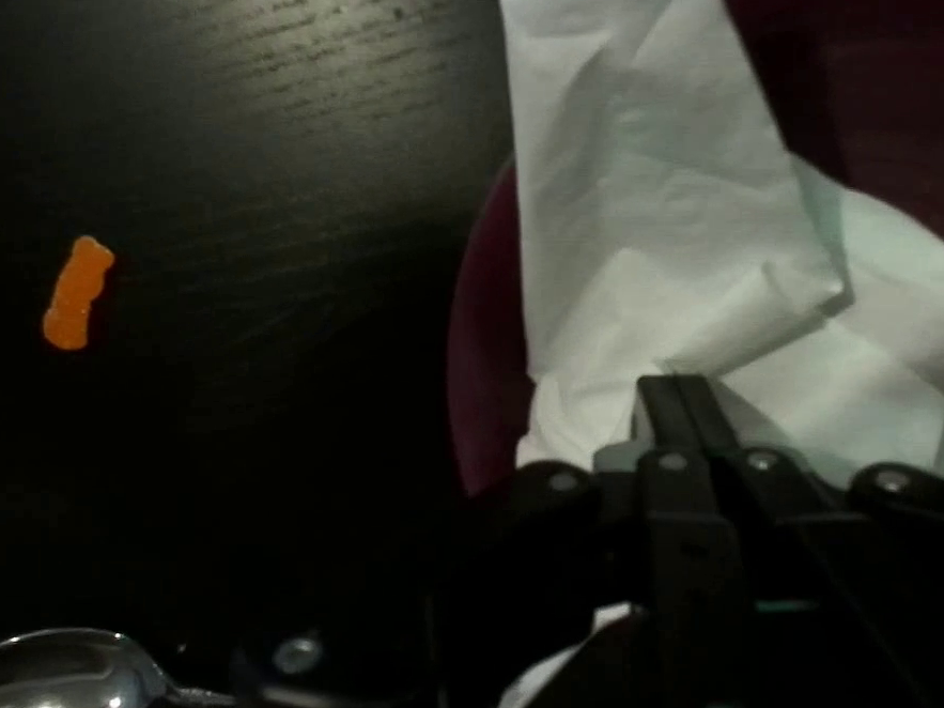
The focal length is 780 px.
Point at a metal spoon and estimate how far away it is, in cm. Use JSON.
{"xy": [65, 677], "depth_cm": 23.5}
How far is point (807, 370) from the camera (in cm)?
16.3
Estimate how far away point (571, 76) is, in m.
0.157
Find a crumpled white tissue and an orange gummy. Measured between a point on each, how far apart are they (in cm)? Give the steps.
Crumpled white tissue: at (658, 219), depth ≈ 16.7 cm
Orange gummy: at (76, 295), depth ≈ 22.4 cm
Gap in the image plane ≈ 15.6 cm
Depth gap = 22.4 - 16.7 = 5.7 cm
Straight-line distance = sqrt(gap in the image plane^2 + depth gap^2) = sqrt(15.6^2 + 5.7^2) = 16.6 cm
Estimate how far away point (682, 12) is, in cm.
15.6
